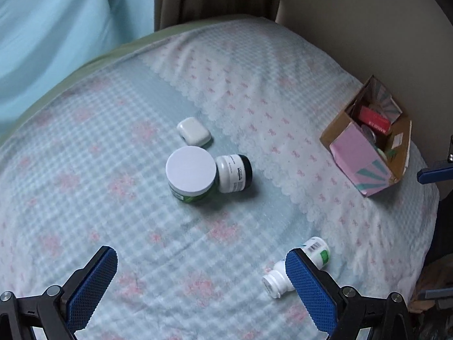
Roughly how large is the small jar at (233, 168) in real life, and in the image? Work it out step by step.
Physical span: about 5.3 cm
Edges: (232, 154), (236, 191)
Apparent span = sqrt((236 - 232)^2 + (191 - 154)^2) = 37 px
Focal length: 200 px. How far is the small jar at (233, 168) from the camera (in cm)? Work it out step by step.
Distance = focal length * physical span / apparent span = 200 * 5.3 / 37 = 28.6 cm
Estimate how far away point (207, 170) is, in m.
0.271
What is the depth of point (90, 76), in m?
0.379
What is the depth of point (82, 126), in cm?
34.3
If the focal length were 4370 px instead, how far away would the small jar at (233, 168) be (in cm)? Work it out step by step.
Distance = focal length * physical span / apparent span = 4370 * 5.3 / 37 = 626.0 cm
